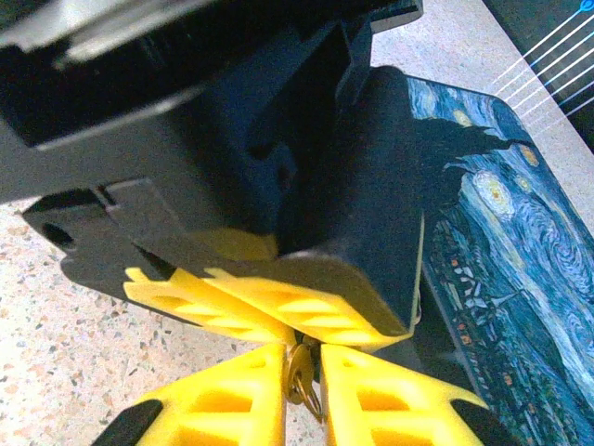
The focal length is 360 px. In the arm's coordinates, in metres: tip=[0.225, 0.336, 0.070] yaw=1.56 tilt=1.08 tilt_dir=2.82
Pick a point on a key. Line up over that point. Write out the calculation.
Key: at (299, 374)
Going straight down, the gripper lands at: (303, 361)
Offset right in the picture ≈ -0.005 m
Offset up in the picture ≈ -0.004 m
Picture right, in the arm's axes = (cos(yaw), sin(yaw)) = (cos(1.56), sin(1.56)) = (0.011, 1.000)
Picture up, in the arm's axes = (-sin(yaw), cos(yaw)) = (-1.000, 0.011)
Move = offset right × picture right + offset up × picture up = -0.005 × (0.011, 1.000) + (-0.004) × (-1.000, 0.011) = (0.004, -0.005) m
Target = tip + move = (0.225, 0.336) + (0.004, -0.005) = (0.229, 0.331) m
Length of the move = √(0.004² + (-0.005)²) = 0.006 m
Lined up already (within 0.02 m)? 0.006 < 0.02, so yes
